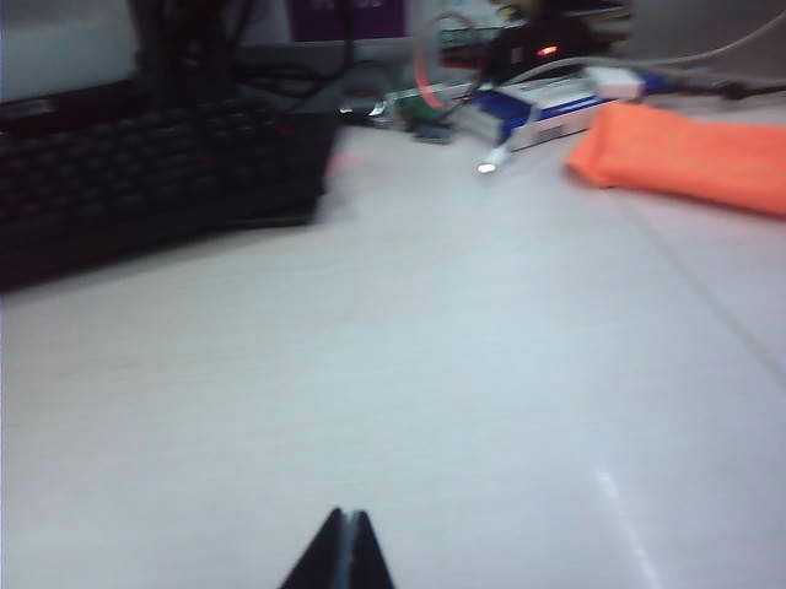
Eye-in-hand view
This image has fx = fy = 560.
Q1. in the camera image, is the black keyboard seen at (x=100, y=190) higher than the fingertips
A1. Yes.

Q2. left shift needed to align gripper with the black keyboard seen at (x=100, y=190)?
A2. Yes

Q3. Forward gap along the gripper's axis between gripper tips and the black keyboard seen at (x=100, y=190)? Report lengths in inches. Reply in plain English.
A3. The remaining forward travel before the fingers are even with the black keyboard seen at (x=100, y=190) is 11.5 inches.

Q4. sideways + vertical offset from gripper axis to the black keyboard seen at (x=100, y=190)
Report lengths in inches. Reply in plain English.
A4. To line the gripper up with the black keyboard seen at (x=100, y=190) in its own frame, it should move 7.6 inches to the left and 1.5 inches down.

